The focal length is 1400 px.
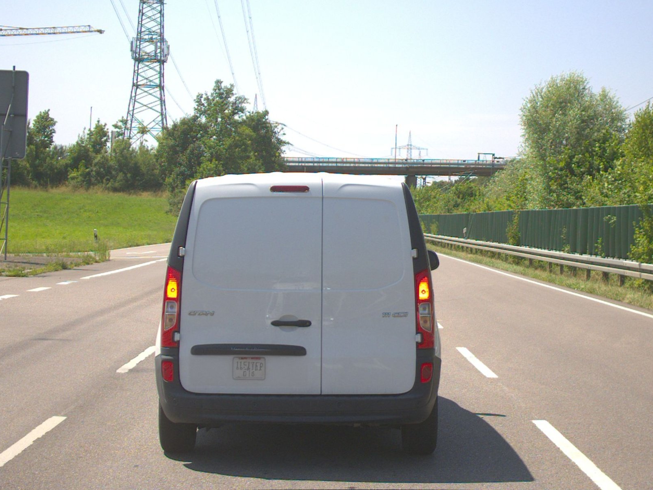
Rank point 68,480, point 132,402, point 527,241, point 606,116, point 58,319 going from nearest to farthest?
point 68,480, point 132,402, point 58,319, point 527,241, point 606,116

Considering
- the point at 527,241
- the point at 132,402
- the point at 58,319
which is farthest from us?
the point at 527,241

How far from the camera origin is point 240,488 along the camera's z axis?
25.5 feet

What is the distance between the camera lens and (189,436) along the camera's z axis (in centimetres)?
847

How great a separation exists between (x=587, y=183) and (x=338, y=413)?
4512 centimetres

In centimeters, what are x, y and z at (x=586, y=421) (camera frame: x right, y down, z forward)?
(198, 133, 1061)

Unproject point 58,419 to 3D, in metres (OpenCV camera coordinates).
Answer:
(-1.97, 1.28, 10.34)

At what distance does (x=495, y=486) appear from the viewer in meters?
7.90

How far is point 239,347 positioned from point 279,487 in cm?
90

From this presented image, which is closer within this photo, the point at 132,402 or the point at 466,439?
the point at 466,439

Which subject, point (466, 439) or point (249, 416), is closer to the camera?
point (249, 416)

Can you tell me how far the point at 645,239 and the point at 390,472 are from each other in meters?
23.0

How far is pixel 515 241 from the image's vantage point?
170ft

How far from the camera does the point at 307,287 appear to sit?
8233 millimetres

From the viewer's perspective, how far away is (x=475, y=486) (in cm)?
794

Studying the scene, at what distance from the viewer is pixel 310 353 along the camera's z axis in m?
8.22

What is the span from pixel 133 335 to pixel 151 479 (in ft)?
31.1

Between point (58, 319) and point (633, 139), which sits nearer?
point (58, 319)

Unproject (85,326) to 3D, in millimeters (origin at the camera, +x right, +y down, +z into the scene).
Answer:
(-3212, 1088, 18742)

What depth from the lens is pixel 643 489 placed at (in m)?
7.92

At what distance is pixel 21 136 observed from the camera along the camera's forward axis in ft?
133

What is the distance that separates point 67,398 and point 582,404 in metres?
4.28

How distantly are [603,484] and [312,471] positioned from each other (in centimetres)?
173
